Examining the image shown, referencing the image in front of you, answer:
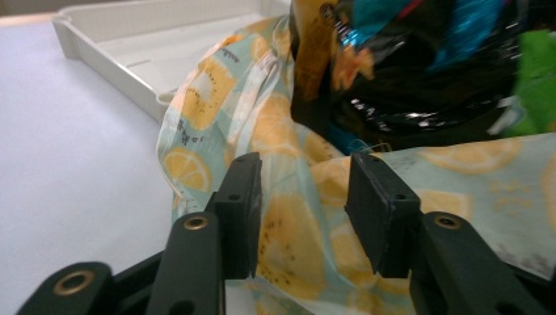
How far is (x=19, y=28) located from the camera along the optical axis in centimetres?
31.0

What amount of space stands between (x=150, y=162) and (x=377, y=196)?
190mm

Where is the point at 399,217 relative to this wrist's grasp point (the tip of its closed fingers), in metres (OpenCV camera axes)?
(0.020, 0.007, -0.044)

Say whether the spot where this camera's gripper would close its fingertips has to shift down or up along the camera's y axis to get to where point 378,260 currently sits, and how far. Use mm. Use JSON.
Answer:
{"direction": "down", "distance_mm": 20}

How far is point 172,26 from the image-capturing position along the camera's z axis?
38.4 centimetres

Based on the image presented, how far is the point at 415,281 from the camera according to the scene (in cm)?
6.9

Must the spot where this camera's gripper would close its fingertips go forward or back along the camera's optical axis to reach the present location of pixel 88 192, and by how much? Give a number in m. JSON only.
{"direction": "forward", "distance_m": 0.077}

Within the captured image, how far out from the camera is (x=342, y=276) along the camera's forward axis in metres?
0.104

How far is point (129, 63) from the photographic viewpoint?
0.305 meters

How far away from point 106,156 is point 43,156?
4.0 cm

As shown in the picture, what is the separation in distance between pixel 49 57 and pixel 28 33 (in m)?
0.057

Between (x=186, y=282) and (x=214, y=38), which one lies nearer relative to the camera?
(x=186, y=282)

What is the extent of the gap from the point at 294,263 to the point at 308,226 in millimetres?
15

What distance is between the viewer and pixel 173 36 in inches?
14.45

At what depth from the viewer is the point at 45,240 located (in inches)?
6.45

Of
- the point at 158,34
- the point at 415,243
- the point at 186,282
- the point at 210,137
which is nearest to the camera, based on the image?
the point at 186,282

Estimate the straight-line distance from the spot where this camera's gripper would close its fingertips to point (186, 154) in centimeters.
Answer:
5.2

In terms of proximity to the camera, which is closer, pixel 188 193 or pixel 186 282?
pixel 186 282

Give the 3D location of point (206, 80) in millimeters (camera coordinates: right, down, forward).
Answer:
(-34, -36, 134)

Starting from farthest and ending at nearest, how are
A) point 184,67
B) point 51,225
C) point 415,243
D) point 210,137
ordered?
point 184,67 > point 51,225 > point 210,137 > point 415,243

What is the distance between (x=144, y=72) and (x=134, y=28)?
9.3cm

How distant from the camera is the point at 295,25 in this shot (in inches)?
8.27

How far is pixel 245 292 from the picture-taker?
16.4cm

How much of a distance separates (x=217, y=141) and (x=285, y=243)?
5.1cm

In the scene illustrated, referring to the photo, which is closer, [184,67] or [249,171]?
[249,171]

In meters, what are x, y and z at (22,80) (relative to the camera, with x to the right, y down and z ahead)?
(-0.228, -0.069, 0.253)

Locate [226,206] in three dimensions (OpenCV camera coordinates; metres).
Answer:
(-0.013, 0.012, 0.070)
